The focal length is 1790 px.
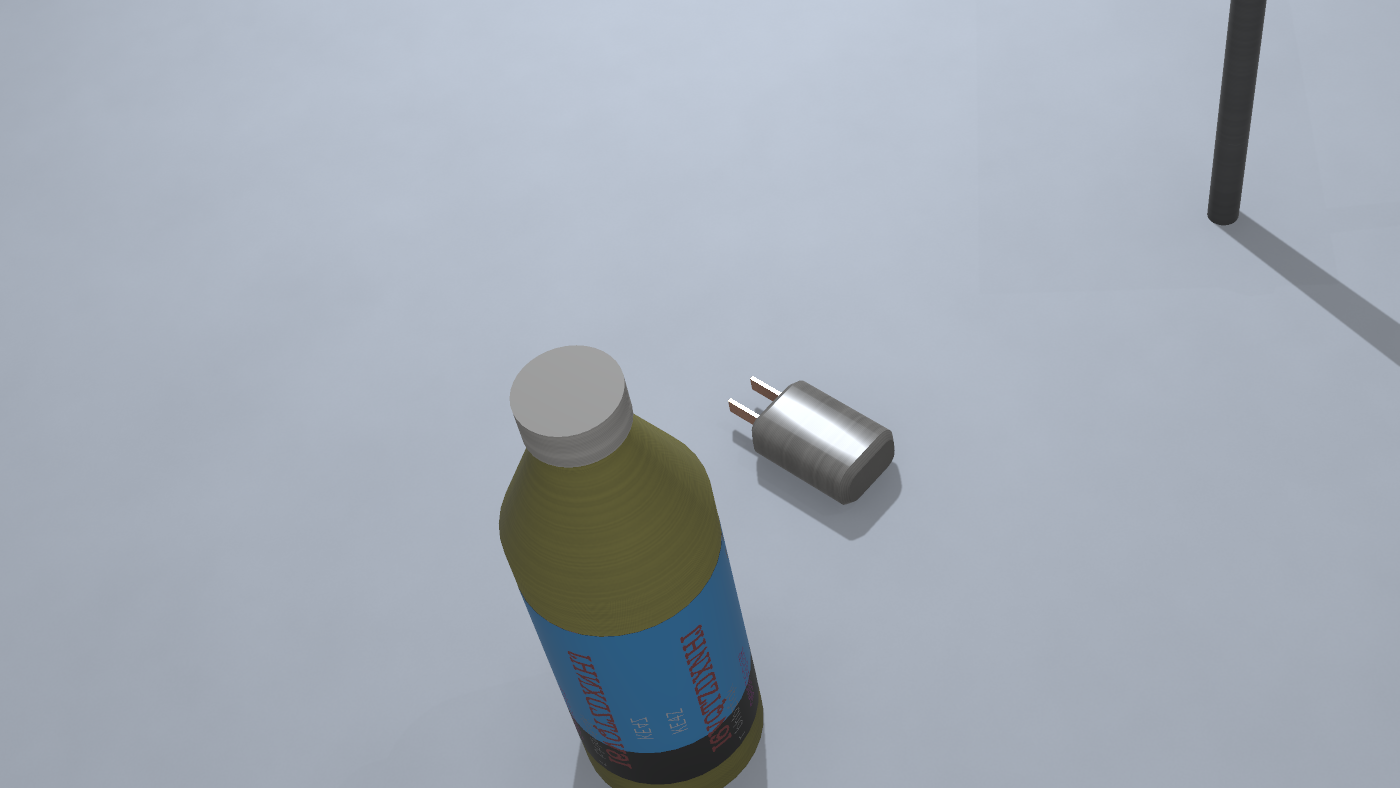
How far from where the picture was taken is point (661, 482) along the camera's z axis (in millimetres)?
477

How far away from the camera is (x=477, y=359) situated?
706mm

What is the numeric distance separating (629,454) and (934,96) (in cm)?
34.8

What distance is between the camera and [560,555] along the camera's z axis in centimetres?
47.6

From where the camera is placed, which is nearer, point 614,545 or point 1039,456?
point 614,545

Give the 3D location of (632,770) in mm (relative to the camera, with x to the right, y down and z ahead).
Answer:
(-21, 118, 558)

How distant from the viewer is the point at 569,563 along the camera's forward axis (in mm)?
476

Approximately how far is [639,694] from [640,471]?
0.082 meters

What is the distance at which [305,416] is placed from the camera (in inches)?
27.58

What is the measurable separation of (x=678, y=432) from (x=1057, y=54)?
0.815 ft

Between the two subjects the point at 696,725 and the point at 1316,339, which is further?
the point at 1316,339

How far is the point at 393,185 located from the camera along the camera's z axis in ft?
2.548

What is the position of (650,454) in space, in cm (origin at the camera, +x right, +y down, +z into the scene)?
(-1.3, 1.6, 47.5)

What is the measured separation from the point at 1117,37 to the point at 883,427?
9.53 inches

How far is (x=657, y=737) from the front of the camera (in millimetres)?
539

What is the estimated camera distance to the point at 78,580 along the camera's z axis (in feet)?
2.185
